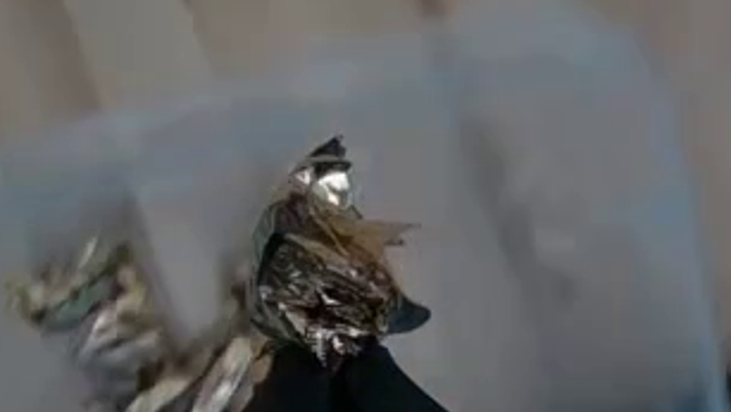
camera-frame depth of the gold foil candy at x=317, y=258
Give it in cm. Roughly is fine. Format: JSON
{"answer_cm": 11}
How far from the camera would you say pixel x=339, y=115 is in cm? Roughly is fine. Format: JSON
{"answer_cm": 31}
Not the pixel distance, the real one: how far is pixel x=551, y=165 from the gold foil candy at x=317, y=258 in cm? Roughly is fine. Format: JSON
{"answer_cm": 23}
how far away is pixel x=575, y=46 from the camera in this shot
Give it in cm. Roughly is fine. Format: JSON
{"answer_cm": 32}
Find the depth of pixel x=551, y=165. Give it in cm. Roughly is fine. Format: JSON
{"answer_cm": 33}
